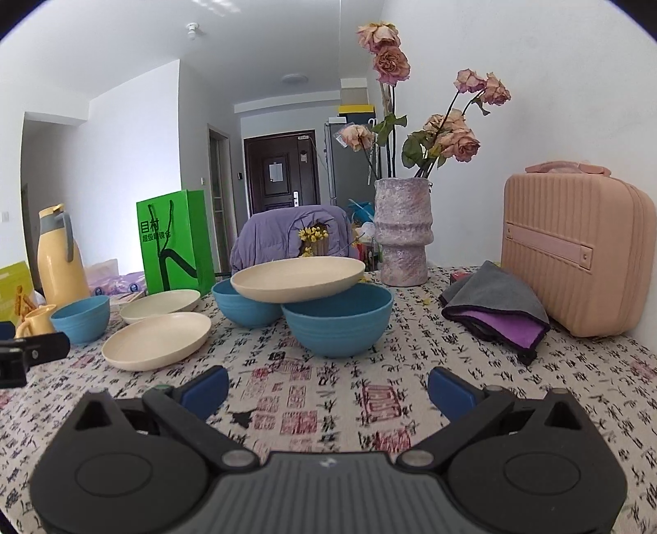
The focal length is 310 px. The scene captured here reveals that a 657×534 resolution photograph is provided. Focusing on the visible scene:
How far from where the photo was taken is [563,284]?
0.352 meters

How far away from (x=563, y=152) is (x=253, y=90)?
432.9cm

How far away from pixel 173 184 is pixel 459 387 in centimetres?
315.2

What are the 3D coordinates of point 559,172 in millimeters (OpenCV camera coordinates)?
(381, -207, 368)

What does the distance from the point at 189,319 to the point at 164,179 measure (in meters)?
2.764

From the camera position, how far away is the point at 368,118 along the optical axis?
2842mm

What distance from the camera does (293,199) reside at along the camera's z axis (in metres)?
4.791

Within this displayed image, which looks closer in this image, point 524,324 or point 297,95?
point 524,324

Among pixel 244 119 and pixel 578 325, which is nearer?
pixel 578 325

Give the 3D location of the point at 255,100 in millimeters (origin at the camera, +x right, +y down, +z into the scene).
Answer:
(-1147, -3043, 3917)

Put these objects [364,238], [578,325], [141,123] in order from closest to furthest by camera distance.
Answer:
[578,325], [364,238], [141,123]

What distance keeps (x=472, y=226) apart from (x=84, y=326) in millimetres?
1201

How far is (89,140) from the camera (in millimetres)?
2366

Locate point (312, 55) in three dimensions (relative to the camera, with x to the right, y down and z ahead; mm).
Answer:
(-187, -2693, 2625)

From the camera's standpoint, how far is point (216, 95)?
10.760 feet

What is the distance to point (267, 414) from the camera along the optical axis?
286mm

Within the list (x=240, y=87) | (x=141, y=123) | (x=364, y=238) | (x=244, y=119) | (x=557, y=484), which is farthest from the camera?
(x=244, y=119)

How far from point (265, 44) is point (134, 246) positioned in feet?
8.264

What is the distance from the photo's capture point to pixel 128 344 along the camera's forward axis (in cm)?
44.5

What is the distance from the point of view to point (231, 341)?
459mm

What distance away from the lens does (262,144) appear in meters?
4.512

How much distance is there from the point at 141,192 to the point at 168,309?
8.958ft

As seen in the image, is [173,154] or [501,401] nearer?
[501,401]
